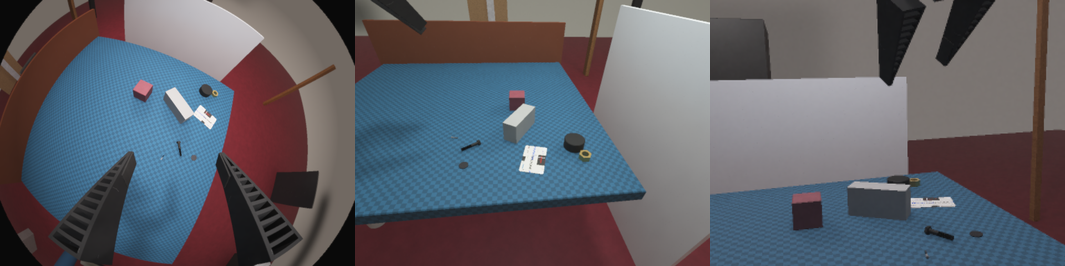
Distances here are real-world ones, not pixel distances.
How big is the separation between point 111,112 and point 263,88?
98.42 inches

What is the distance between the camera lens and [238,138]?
1.302 m

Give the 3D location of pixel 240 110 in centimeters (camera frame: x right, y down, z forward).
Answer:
(84.1, -30.0, 140.4)

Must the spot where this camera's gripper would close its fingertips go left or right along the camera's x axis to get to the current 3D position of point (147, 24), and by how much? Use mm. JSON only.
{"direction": "left", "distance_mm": 190}

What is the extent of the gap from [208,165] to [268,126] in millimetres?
1809

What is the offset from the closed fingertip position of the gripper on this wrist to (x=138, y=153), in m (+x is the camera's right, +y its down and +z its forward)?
(-0.119, 0.037, 0.226)

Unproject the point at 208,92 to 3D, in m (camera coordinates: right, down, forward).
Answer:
(0.123, -0.157, 0.432)

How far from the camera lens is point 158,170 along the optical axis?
35.3 cm

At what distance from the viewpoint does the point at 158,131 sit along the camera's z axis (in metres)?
0.378

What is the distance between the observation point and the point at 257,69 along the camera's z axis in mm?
1863

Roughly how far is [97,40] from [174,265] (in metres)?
2.170

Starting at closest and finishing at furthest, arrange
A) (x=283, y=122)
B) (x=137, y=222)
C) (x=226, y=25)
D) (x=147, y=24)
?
(x=137, y=222), (x=226, y=25), (x=147, y=24), (x=283, y=122)

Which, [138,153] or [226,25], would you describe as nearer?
[138,153]

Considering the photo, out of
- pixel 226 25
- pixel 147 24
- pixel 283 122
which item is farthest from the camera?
pixel 283 122

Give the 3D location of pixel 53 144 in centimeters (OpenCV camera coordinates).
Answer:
(-45.5, 4.4, 26.2)

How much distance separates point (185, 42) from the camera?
60.0 centimetres

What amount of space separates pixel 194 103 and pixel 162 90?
12.8 cm

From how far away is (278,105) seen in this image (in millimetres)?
1822

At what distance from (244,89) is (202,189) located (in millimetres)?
1750

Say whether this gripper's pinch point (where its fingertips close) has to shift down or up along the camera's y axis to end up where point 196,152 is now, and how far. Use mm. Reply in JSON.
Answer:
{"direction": "down", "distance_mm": 38}

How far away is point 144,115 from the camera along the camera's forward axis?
0.376 meters

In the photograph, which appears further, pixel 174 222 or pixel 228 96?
pixel 228 96

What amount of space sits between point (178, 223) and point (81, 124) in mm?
476

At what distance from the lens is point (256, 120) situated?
57.81 inches

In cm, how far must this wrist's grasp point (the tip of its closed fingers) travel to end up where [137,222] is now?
34.5

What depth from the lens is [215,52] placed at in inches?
23.28
